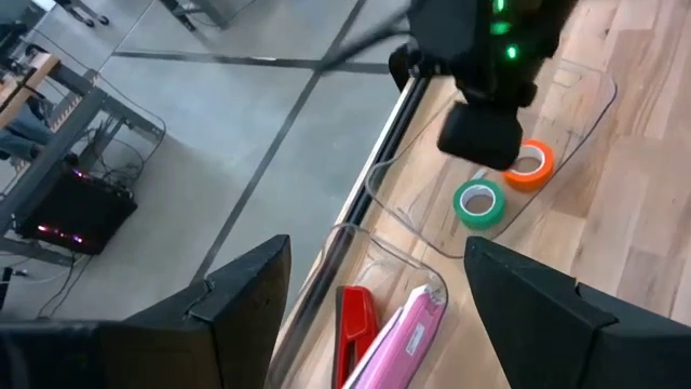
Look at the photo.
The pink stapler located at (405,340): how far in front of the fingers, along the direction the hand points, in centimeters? 18.7cm more.
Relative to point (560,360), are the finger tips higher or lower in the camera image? The finger tips are higher in the camera image.
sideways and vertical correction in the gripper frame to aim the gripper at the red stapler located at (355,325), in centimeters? Move the gripper 0.1cm left and 23.4cm down.
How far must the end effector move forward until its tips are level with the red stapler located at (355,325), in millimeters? I'd say 246mm.
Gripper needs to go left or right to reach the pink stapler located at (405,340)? From what I can see, right.
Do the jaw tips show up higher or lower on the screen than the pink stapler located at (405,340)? The jaw tips are higher in the photo.
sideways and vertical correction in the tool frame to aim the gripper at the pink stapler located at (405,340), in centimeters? You'd move 4.8cm right and 20.3cm down.
